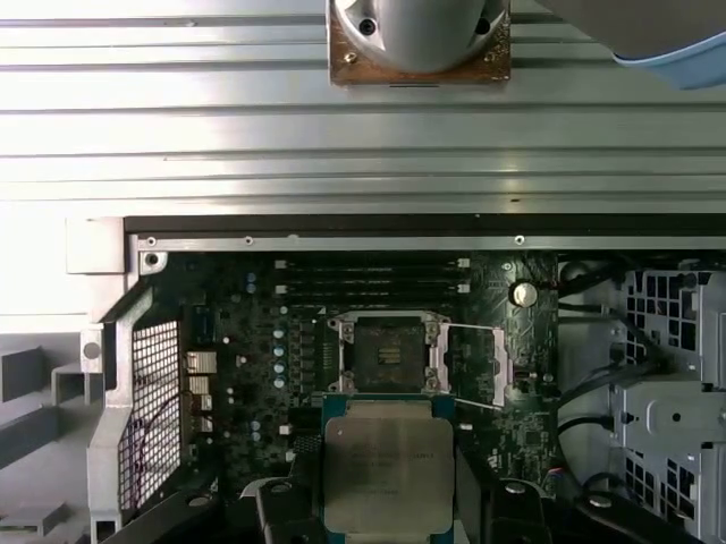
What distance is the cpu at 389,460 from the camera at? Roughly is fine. About 15 cm.
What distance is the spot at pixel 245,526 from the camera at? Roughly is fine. About 10 cm.
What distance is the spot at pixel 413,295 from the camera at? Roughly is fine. About 37 cm.
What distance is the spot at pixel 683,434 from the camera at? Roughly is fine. About 30 cm.
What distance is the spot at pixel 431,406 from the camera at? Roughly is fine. About 16 cm.
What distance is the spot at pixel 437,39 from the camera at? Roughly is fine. About 34 cm.
